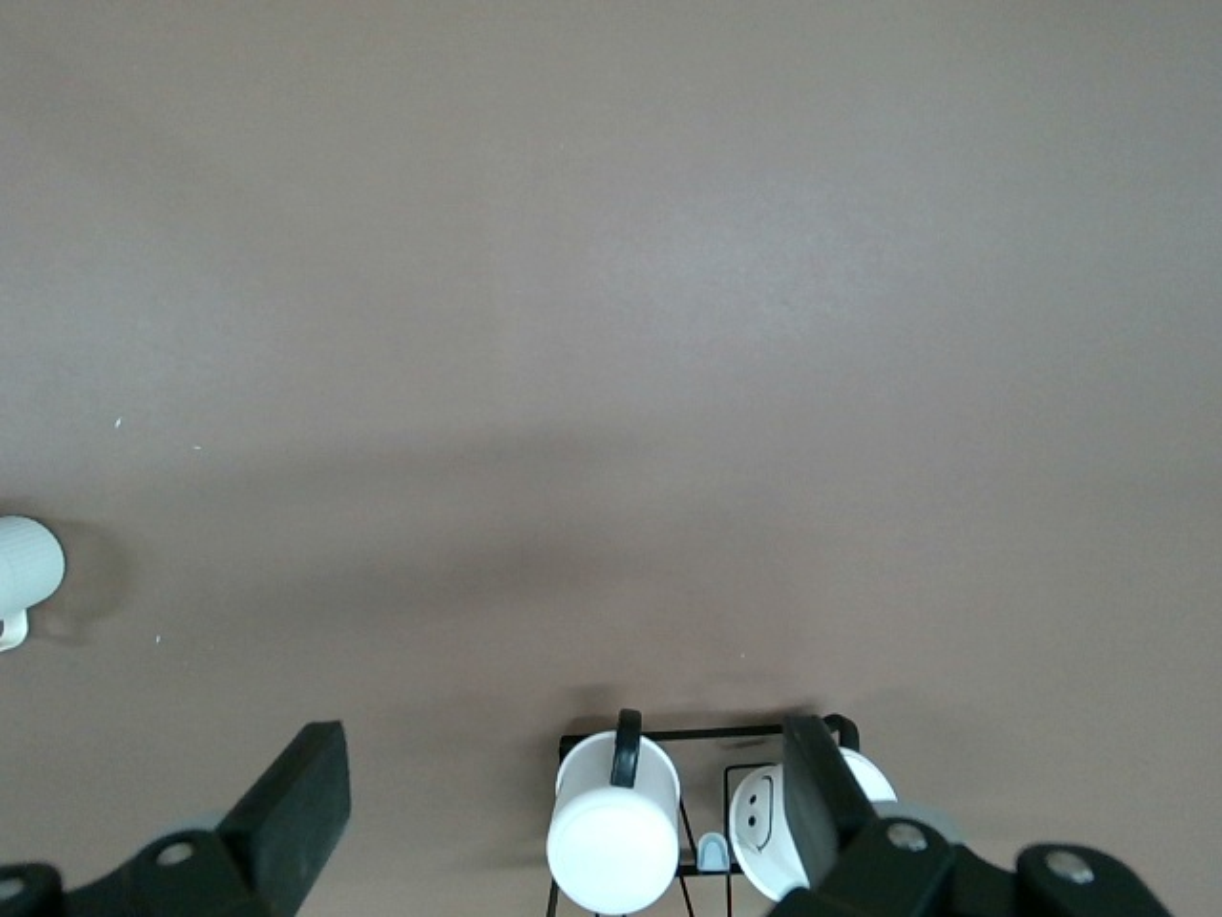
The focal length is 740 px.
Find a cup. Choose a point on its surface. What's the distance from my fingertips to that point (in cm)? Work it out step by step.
Where the fingertips would meet: pixel (567, 730), depth ≈ 16.4 cm
Cup: pixel (613, 835), depth ≈ 47.1 cm
Ahead = object depth - fingertip depth = 47.1 - 16.4 = 30.7 cm
Right of the fingertips ≈ 1.0 cm
Down from the fingertips ≈ 18.0 cm
Distance = √(ahead² + right² + down²) = √(30.7² + 1.0² + 18.0²) = 35.6 cm
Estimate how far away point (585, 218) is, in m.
0.563
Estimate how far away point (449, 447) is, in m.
0.595
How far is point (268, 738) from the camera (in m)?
0.638
